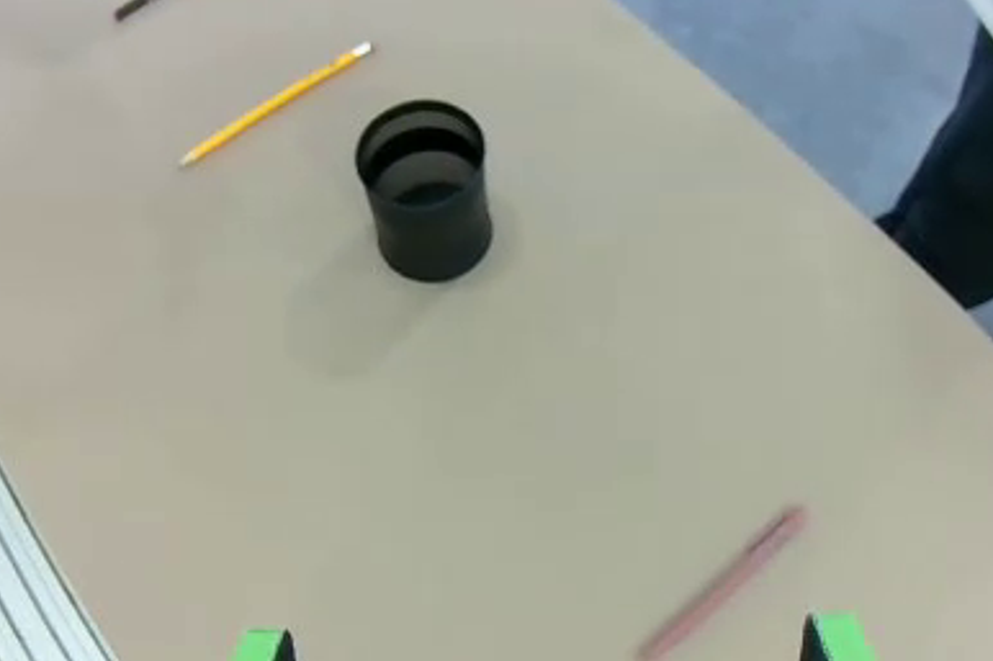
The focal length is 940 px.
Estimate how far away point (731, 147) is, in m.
0.681
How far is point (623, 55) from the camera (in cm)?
71.5
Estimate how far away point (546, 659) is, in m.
0.550
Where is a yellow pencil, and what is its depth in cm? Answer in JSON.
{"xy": [230, 132], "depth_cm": 69.0}
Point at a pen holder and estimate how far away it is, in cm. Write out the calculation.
Location: (423, 145)
Edge pixels: (416, 101), (429, 280)
Span in pixels = sqrt((429 - 416)^2 + (280 - 101)^2) = 179 px
Physical span ≈ 12.1 cm
Depth = focal length * physical span / span in pixels = 940 * 12.1 / 179 = 63.5 cm
